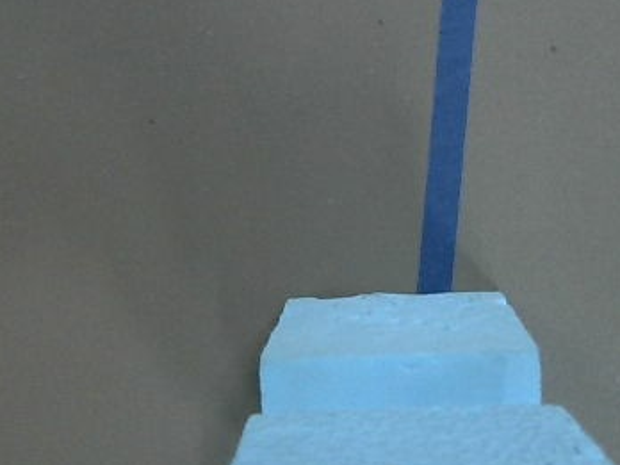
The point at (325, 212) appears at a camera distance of 9.2 inches.
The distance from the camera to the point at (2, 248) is 9.5 inches.
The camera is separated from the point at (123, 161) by 9.3 inches.
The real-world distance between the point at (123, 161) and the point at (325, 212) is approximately 2.3 inches.
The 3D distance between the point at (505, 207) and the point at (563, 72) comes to 1.6 inches.
